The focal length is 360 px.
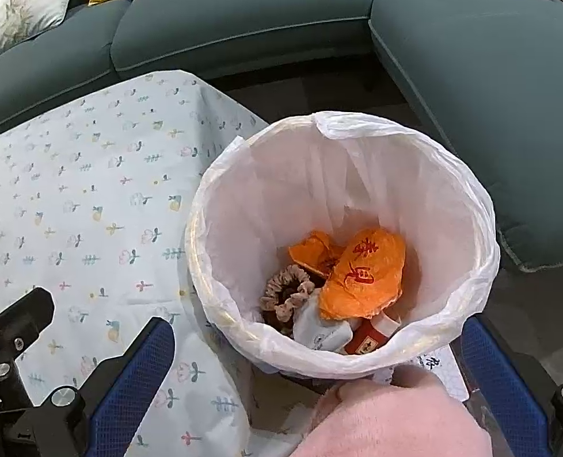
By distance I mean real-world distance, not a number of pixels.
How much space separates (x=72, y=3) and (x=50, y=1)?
0.15 meters

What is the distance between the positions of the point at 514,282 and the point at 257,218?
651mm

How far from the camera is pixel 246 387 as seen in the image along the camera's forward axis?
0.926 feet

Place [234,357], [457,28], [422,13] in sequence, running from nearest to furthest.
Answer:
1. [234,357]
2. [457,28]
3. [422,13]

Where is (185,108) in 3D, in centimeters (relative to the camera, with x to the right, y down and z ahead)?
(-12.7, -15.3, 43.4)

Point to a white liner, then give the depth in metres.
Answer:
(455, 203), 0.307 metres

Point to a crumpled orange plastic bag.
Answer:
(363, 275)

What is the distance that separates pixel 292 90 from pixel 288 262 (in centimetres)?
83.0

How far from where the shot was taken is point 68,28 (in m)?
0.84

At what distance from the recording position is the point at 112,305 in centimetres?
29.6

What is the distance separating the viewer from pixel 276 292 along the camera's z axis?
448 millimetres

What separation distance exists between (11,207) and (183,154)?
270mm

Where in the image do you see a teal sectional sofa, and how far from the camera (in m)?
[247, 7], 0.769 m

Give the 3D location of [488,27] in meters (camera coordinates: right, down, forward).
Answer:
(0.420, -0.422, 0.567)

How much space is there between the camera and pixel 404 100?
3.488 feet

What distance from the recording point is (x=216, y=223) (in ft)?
1.05

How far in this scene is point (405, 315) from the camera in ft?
1.29

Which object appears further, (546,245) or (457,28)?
(457,28)

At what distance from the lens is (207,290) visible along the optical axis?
0.26 metres

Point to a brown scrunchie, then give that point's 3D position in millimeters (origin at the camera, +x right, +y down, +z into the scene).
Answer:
(285, 289), at (4, 77, 451)

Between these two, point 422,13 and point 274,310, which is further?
point 422,13
